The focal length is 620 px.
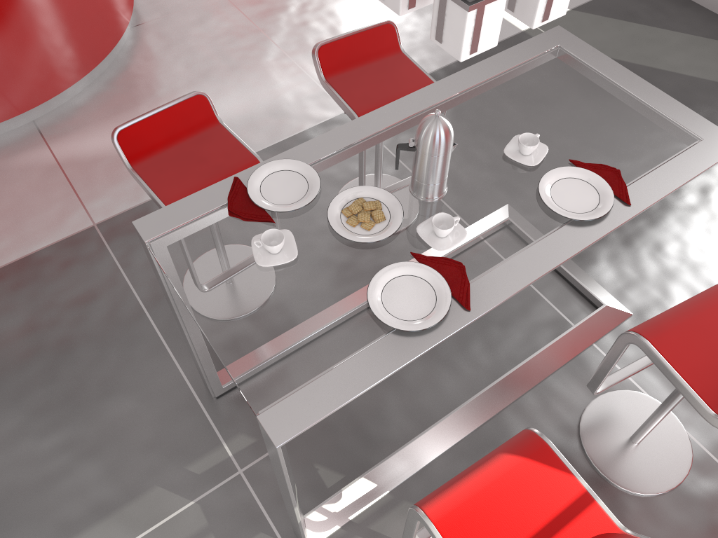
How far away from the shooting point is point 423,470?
2336mm

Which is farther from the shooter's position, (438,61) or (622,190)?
(438,61)

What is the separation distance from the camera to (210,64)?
12.6 ft

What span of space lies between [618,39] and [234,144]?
289 centimetres

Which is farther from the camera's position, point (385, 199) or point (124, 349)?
point (124, 349)

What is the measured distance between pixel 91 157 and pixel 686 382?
2991mm

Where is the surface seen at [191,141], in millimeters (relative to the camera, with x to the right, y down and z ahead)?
(-627, -477, 2330)

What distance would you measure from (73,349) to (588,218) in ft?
6.95

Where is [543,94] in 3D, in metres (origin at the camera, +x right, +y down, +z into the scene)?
(0.62, -0.59, 2.09)

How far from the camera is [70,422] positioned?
2.45 metres

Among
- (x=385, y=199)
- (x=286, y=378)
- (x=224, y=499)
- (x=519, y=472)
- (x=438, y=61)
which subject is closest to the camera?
(x=286, y=378)

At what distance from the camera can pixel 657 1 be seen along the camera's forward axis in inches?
168

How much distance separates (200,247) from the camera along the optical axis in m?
1.70

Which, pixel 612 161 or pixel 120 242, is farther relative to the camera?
pixel 120 242

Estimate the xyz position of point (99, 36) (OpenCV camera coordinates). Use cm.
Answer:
(-151, -136, 362)

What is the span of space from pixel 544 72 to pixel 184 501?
6.56 ft

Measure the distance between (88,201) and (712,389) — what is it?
2833 mm

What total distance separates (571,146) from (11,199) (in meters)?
2.72

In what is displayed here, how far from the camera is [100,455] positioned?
2369 millimetres

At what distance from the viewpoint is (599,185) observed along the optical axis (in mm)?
1823

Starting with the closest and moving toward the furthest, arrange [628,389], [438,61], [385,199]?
[385,199]
[628,389]
[438,61]

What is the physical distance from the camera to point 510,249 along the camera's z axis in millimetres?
1693

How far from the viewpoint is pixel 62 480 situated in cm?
231
